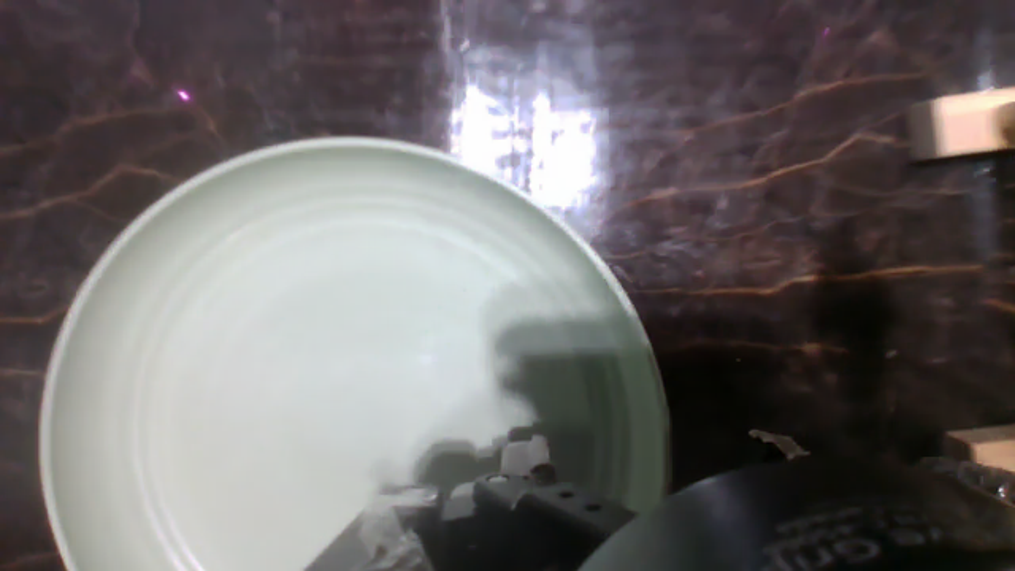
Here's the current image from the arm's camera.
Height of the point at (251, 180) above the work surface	1.7 cm
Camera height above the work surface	27.1 cm
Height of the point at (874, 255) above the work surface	0.0 cm
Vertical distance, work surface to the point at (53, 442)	2.4 cm
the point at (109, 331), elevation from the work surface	1.8 cm
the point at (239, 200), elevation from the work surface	1.5 cm
